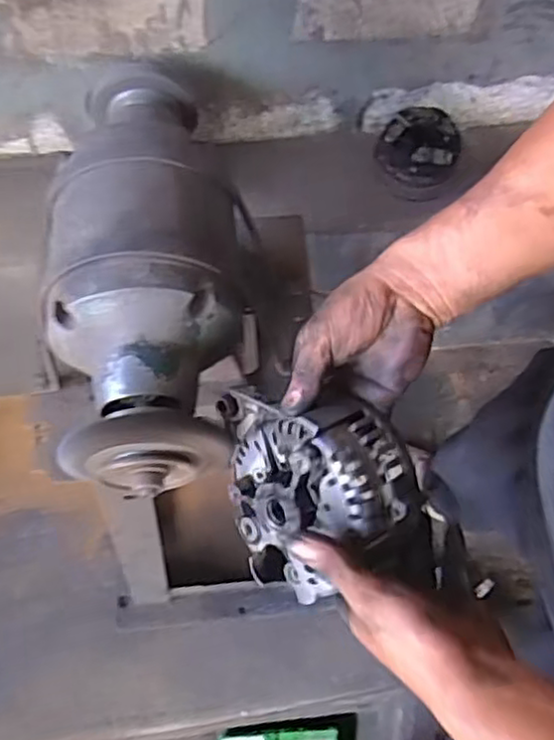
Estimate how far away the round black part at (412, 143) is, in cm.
109.9
